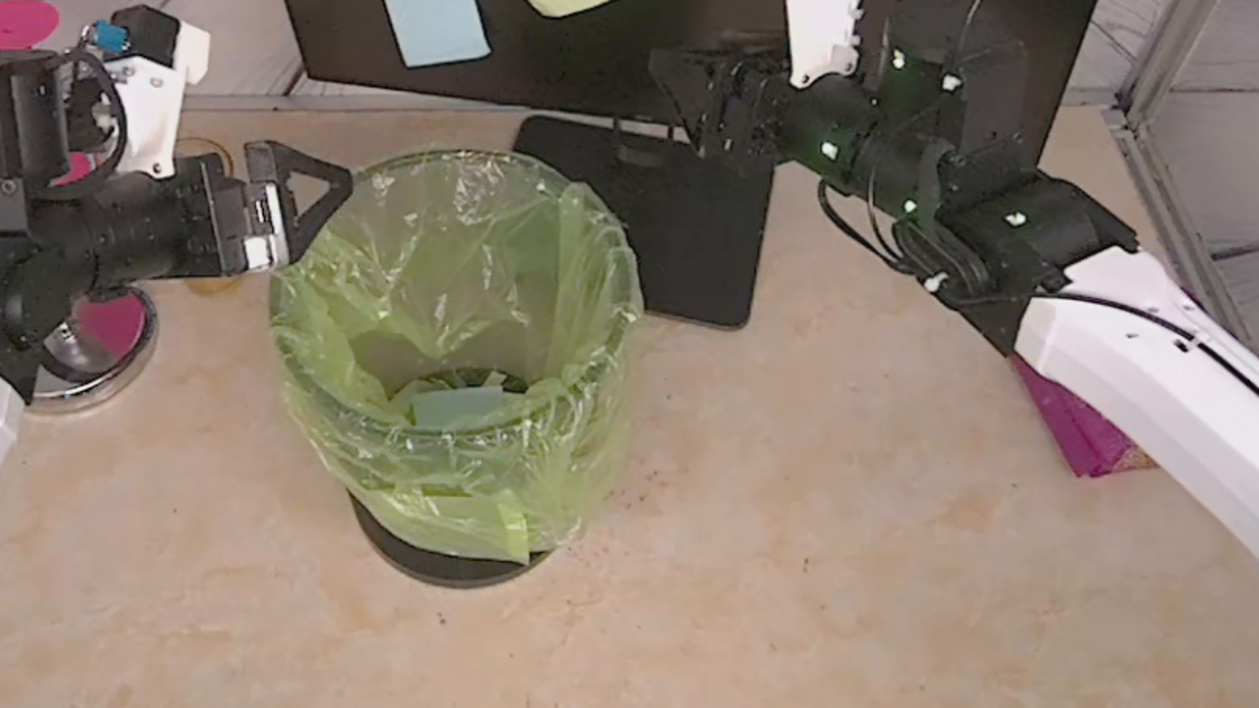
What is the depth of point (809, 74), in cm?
67.3
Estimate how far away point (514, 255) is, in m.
0.85
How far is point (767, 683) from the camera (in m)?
0.85
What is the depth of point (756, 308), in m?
1.07
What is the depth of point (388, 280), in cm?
83.6
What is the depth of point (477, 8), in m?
0.93
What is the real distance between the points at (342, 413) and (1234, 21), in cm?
95.7
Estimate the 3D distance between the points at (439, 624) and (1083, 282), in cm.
54.8
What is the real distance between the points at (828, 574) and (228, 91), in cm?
77.2
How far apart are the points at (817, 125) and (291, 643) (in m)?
0.55
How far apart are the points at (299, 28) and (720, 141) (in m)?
0.45
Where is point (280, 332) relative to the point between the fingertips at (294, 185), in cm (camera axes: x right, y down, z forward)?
-1.4, 9.2, 2.6
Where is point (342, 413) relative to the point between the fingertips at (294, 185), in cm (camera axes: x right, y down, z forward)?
3.1, 13.5, -1.5
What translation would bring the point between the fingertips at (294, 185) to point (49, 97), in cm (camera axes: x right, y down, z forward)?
-8.5, -4.1, -15.9
